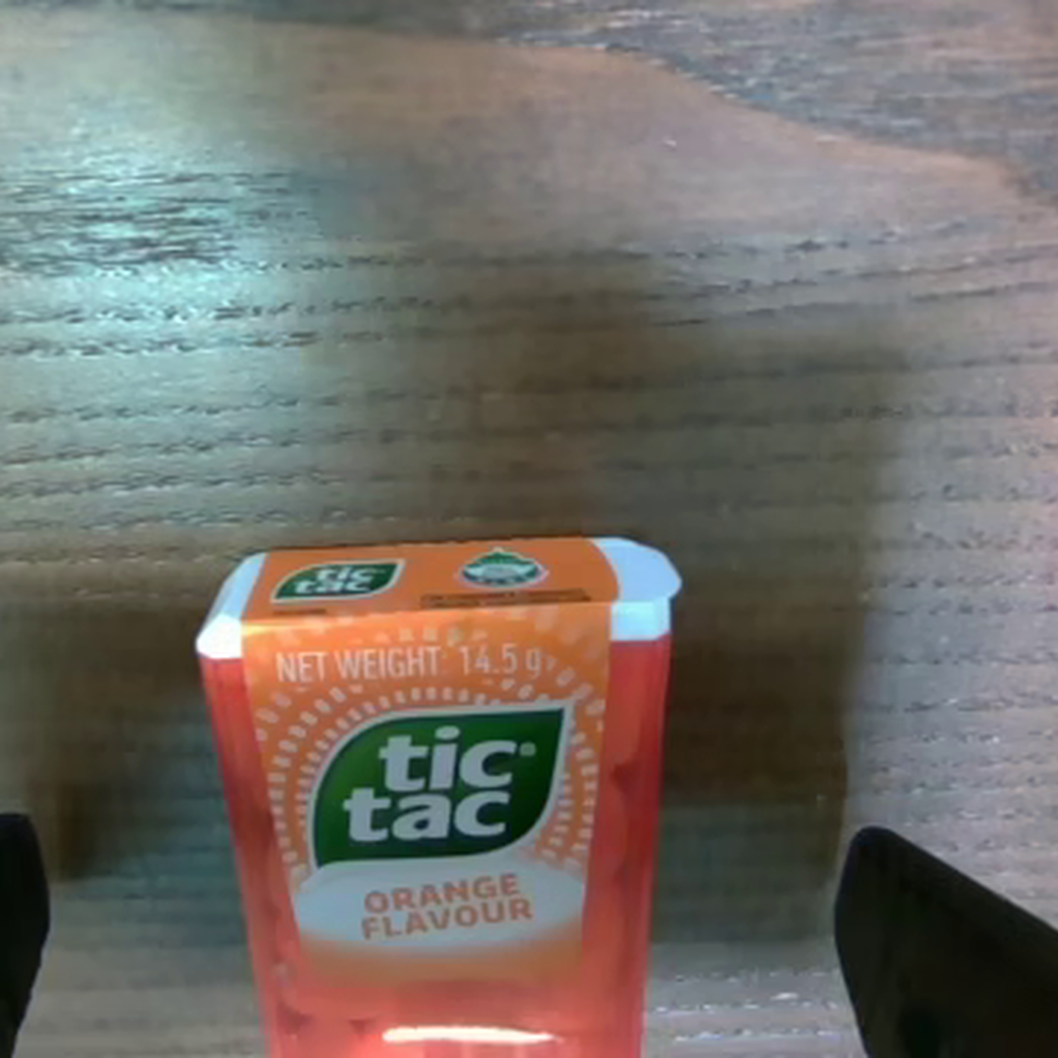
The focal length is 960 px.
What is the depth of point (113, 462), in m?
0.085
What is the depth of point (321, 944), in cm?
8.5
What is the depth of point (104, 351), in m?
0.082
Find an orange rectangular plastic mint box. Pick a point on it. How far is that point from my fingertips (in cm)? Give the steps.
Where the fingertips would meet: at (422, 884), depth ≈ 9.6 cm
Orange rectangular plastic mint box: at (436, 674), depth ≈ 7.6 cm
Forward = object depth - fingertip depth = 7.6 - 9.6 = -2.0 cm
Right of the fingertips ≈ 0.1 cm
Down from the fingertips ≈ -2.4 cm
Total distance = √(forward² + right² + down²) = √((-2.0)² + 0.1² + (-2.4)²) = 3.1 cm
